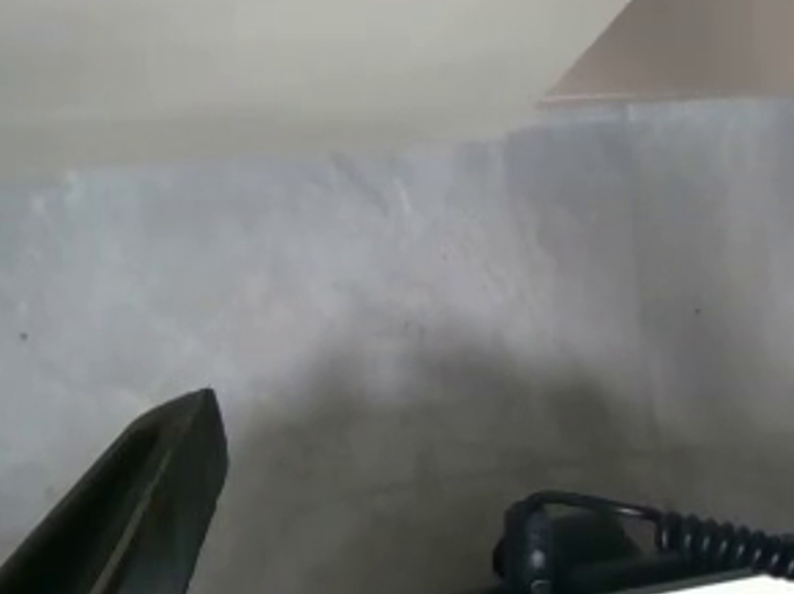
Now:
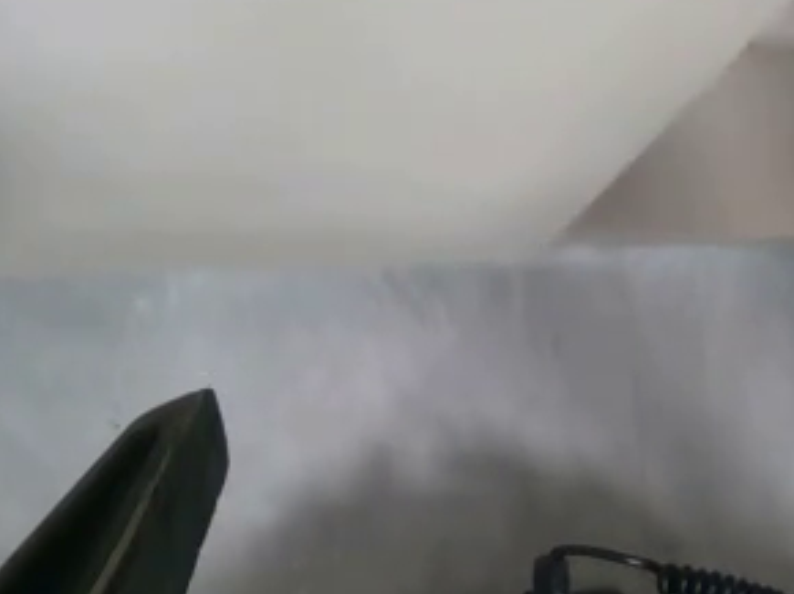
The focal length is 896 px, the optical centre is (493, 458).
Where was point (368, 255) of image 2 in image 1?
[291, 140]
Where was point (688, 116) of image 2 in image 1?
out of view
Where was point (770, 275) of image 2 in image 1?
out of view
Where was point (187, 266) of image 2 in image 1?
[64, 164]
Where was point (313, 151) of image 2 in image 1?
[154, 23]
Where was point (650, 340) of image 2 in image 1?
[657, 218]
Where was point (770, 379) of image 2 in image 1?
out of view
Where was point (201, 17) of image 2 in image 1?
out of view
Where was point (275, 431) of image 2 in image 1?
[212, 348]
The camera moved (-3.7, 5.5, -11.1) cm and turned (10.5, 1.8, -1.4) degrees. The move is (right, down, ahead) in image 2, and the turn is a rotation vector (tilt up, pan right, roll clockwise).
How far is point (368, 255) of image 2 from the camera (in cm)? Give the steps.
In image 1: (291, 140)
Lens distortion: small
Without the rotation = (291, 140) rotated by (-10.5, -1.8, 1.4) degrees = (277, 309)
Parallax in x = 277 - 368 = -91 px
Pixels from centre = 277 - 493 = -216 px
Depth = (focal length * move right - pixels from centre * move ahead) / parallax = (896 * (-3.7) - (-216) * (-11.1)) / (-91) = (-3315.2 - 2397.6) / (-91) = -5712.8 / (-91) = 62.8 cm
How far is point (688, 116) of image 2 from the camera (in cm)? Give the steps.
In image 1: out of view, so can't triangulate
Estimated depth ~ 70.8 cm
